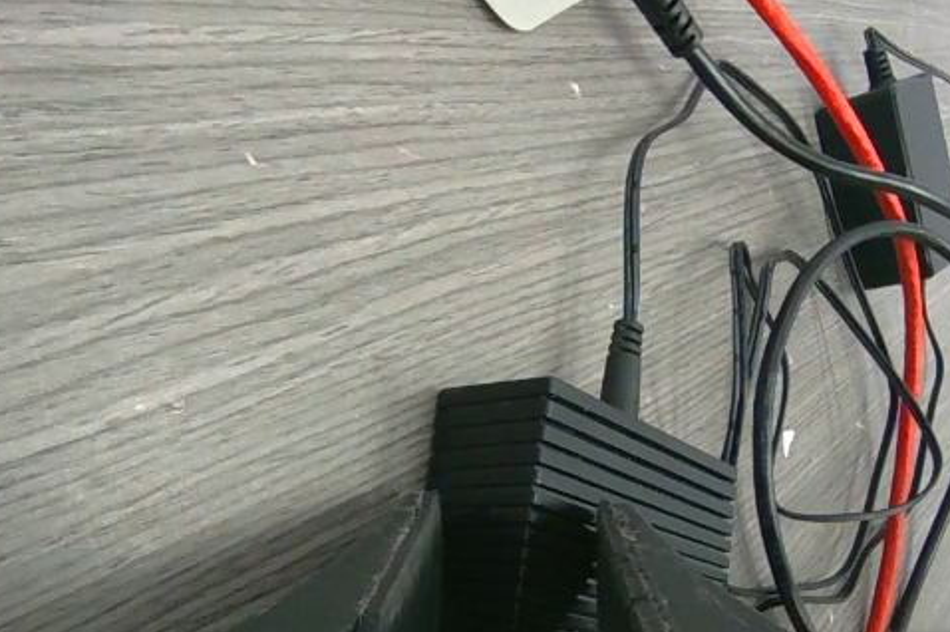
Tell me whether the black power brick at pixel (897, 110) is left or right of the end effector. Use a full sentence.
To center on the black power brick at pixel (897, 110), the arm must translate right.

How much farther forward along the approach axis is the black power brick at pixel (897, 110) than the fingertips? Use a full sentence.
The forward offset of the black power brick at pixel (897, 110) from the gripper's fingertips along the gripper's pointing direction is 19.5 cm.

